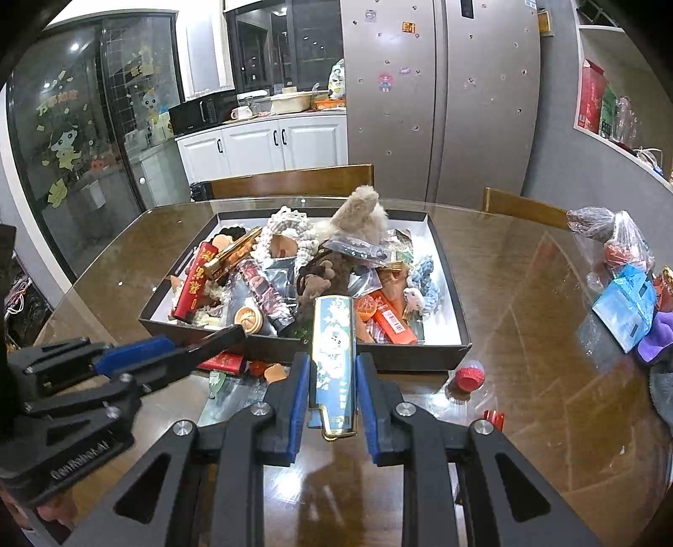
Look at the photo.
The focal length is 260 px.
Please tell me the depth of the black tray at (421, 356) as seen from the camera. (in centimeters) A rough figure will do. approx. 19 cm
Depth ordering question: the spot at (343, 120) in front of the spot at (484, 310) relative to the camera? no
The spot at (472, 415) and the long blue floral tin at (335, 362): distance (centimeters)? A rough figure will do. approx. 15 cm
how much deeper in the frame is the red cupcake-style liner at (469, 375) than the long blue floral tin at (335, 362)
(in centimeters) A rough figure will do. approx. 6 cm
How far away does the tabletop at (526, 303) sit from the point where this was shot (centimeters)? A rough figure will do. approx. 25 cm
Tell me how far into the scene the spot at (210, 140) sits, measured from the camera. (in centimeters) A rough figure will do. approx. 147 cm
